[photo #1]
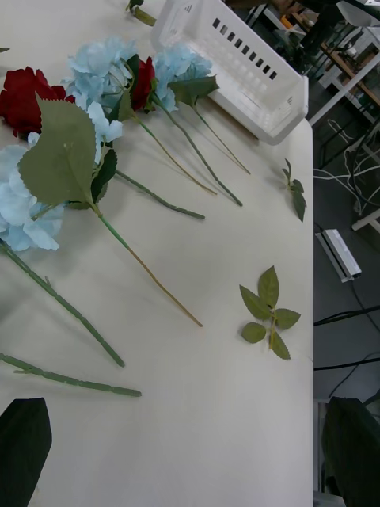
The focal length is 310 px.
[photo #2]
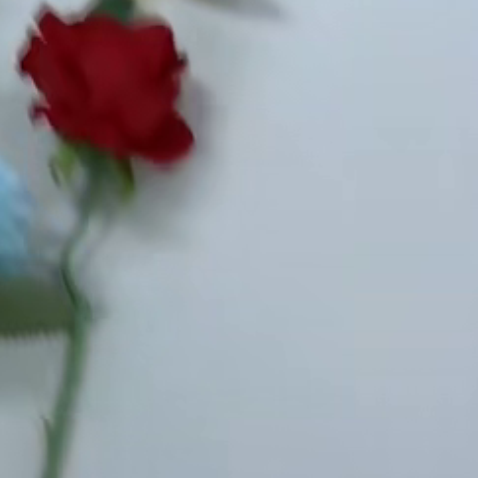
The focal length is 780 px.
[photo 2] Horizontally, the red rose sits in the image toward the left.
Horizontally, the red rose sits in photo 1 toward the left.
